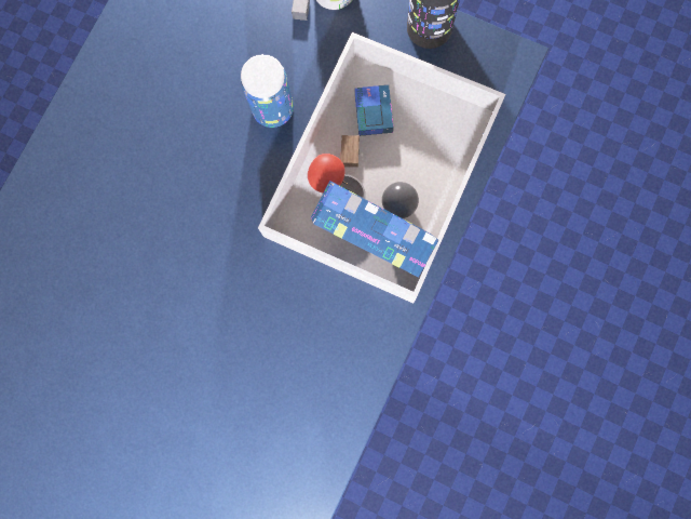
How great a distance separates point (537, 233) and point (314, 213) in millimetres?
1101

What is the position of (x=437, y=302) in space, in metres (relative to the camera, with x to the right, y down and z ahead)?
(0.268, 0.124, 2.141)

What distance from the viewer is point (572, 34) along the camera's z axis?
2277 mm

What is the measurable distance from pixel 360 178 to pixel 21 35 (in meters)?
1.537

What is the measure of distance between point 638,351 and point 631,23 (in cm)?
100.6

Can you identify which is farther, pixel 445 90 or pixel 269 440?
pixel 445 90

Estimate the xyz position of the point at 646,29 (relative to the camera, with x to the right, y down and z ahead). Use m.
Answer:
(0.924, -0.705, 2.273)

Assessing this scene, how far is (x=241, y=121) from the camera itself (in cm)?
139.6

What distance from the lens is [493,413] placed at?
2.081 m

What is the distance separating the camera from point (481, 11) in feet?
7.540

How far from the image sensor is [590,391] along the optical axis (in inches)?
82.10

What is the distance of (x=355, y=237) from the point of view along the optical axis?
122.9 centimetres

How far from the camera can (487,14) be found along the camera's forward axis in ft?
7.532

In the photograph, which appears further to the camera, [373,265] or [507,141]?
[507,141]

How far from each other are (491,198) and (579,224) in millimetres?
265

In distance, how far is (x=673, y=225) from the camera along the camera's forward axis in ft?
7.098

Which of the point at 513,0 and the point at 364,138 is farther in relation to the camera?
the point at 513,0
